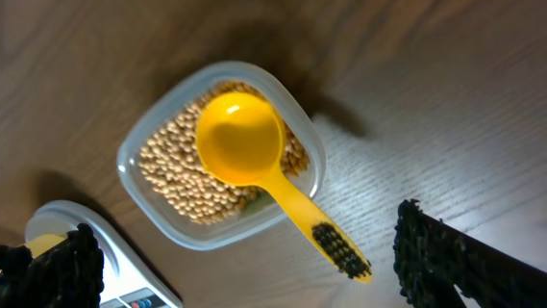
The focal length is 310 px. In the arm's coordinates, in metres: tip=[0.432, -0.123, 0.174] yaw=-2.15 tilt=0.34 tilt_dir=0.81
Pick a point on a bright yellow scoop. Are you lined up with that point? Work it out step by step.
Bright yellow scoop: pixel (240, 125)
Spot straight below the gripper: (297, 126)
Gap right in the image ~ -0.043 m
Gap up in the image ~ -0.010 m
Image right, in the arm's axes = (cos(yaw), sin(yaw)) = (cos(-2.15), sin(-2.15)) = (-0.547, -0.837)
Image up, in the arm's axes = (-sin(yaw), cos(yaw)) = (0.837, -0.547)
Move = gap right * image right + gap up * image up = -0.043 * (-0.547, -0.837) + (-0.010) * (0.837, -0.547) = (0.015, 0.041) m
Goal = tip + move = (0.432, -0.123) + (0.015, 0.041) = (0.447, -0.082) m
Distance to move = sqrt(0.015**2 + 0.041**2) = 0.044 m
Lined up (within 0.02 m)? 0.044 >= 0.02, so no
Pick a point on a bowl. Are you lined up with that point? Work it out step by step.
Bowl: pixel (195, 236)
Spot straight below the gripper: (297, 126)
Gap right in the image ~ -0.081 m
Gap up in the image ~ -0.114 m
Image right, in the arm's axes = (cos(yaw), sin(yaw)) = (cos(-2.15), sin(-2.15)) = (-0.547, -0.837)
Image up, in the arm's axes = (-sin(yaw), cos(yaw)) = (0.837, -0.547)
Move = gap right * image right + gap up * image up = -0.081 * (-0.547, -0.837) + (-0.114) * (0.837, -0.547) = (-0.051, 0.130) m
Goal = tip + move = (0.432, -0.123) + (-0.051, 0.130) = (0.381, 0.007) m
Distance to move = sqrt((-0.051)**2 + 0.130**2) = 0.140 m
Lined up (within 0.02 m)? 0.140 >= 0.02, so no
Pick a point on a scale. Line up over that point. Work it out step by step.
Scale: pixel (136, 290)
Spot straight below the gripper: (297, 126)
Gap right in the image ~ -0.203 m
Gap up in the image ~ -0.278 m
Image right, in the arm's axes = (cos(yaw), sin(yaw)) = (cos(-2.15), sin(-2.15)) = (-0.547, -0.837)
Image up, in the arm's axes = (-sin(yaw), cos(yaw)) = (0.837, -0.547)
Move = gap right * image right + gap up * image up = -0.203 * (-0.547, -0.837) + (-0.278) * (0.837, -0.547) = (-0.122, 0.322) m
Goal = tip + move = (0.432, -0.123) + (-0.122, 0.322) = (0.310, 0.199) m
Distance to move = sqrt((-0.122)**2 + 0.322**2) = 0.344 m
Lined up before the move (within 0.02 m)? 0.344 >= 0.02, so no
